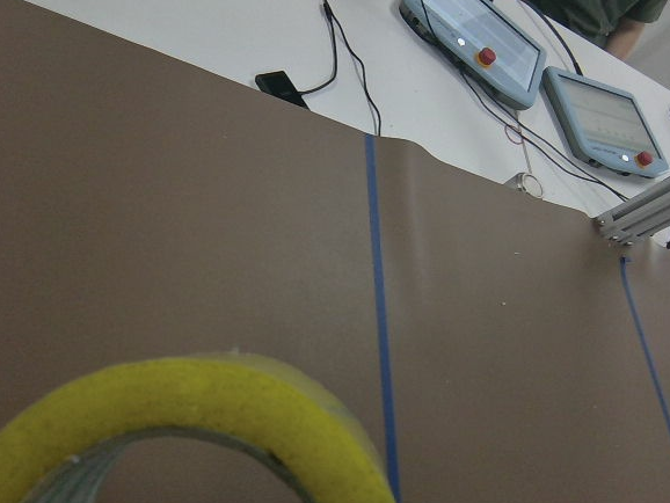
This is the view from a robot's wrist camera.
> Depth to the point at (621,68), please. Measure in m.
1.29 metres
> If I'm looking through this camera, how far away is the point at (173,100) (m)?
0.47 metres
> Where along the depth axis is the point at (617,191), counting from the camera (m)?
1.01 metres
> What is the distance between the camera and the point at (59,464) (m)?
0.11 metres
> Tell me the distance from the viewpoint to the point at (286,282). Measure in m.
0.45 metres
> Which is farther out, the point at (109,381) or the point at (531,486)?
the point at (531,486)
